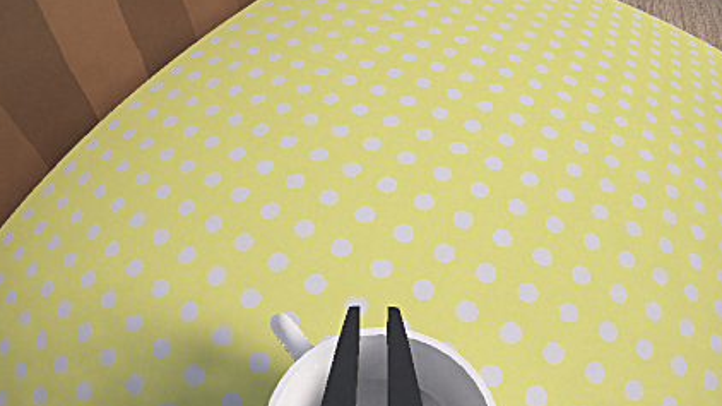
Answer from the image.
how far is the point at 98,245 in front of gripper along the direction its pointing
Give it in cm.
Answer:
15.8 centimeters.
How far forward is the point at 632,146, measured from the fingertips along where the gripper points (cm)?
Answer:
25.0 centimeters.
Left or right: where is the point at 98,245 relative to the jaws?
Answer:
Left.
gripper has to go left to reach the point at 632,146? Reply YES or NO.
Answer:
NO.
